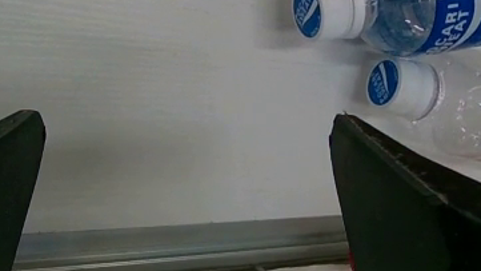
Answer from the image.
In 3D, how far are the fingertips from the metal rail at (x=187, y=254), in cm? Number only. 16.7
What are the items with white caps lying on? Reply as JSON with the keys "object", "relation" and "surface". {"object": "plastic bottles", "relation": "on", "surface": "white surface"}
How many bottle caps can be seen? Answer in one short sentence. There are two bottle caps in view.
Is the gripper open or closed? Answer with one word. Open
